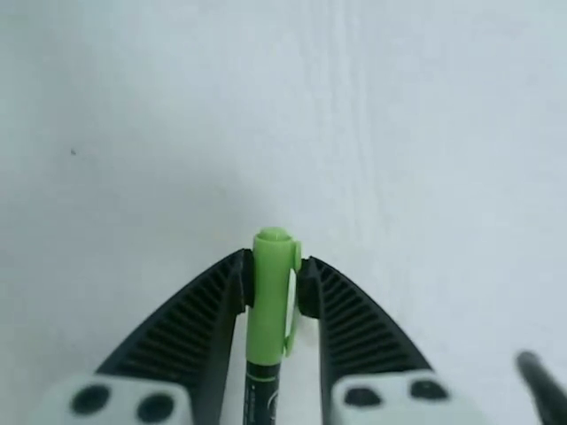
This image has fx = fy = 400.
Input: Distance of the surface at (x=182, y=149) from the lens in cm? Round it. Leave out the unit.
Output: 16
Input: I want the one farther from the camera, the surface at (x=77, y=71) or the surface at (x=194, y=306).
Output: surface at (x=77, y=71)
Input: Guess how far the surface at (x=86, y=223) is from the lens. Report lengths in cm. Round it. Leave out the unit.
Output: 16
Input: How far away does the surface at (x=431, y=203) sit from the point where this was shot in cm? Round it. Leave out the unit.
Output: 16
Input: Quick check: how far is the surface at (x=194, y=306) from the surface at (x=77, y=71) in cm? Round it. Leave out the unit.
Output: 11
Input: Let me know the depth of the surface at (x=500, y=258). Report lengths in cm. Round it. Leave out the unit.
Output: 16
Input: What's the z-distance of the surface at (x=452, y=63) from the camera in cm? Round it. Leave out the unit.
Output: 15
